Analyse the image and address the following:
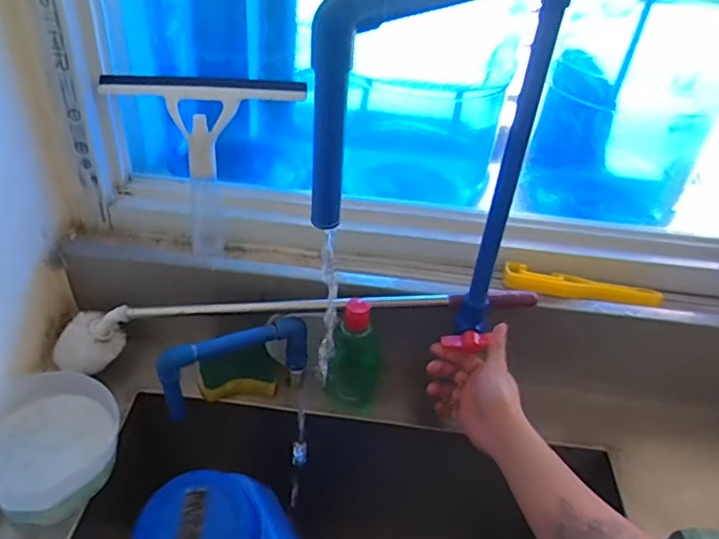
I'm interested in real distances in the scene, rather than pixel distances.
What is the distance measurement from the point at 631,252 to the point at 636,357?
0.157 m

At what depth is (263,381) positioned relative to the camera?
28.70 inches

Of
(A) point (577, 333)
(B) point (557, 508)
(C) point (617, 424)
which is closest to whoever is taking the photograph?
(B) point (557, 508)

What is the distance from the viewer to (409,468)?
2.932 ft

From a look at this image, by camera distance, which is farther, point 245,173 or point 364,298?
point 245,173

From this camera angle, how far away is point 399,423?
73.5 cm

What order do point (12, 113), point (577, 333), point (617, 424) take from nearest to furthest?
point (12, 113) < point (617, 424) < point (577, 333)

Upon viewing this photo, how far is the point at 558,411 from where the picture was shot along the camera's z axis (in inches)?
29.19

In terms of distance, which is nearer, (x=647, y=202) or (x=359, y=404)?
(x=359, y=404)

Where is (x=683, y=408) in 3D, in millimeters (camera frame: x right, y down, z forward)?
(438, 189, 804)

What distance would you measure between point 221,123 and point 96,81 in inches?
6.15

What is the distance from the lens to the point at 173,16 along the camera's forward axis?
784 mm

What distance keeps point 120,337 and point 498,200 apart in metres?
0.494

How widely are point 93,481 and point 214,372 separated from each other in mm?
181

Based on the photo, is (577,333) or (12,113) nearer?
(12,113)

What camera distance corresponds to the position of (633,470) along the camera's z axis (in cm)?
69.2

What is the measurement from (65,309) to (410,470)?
55.9 cm

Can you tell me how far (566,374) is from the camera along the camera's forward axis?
0.898 m

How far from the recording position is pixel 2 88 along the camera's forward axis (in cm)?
58.6

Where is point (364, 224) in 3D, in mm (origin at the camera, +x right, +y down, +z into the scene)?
(6, -62, 792)

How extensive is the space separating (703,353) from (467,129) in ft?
1.600

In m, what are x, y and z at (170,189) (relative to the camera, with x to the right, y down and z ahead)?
(-0.263, -0.112, 0.784)

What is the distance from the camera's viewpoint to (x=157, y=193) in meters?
0.779
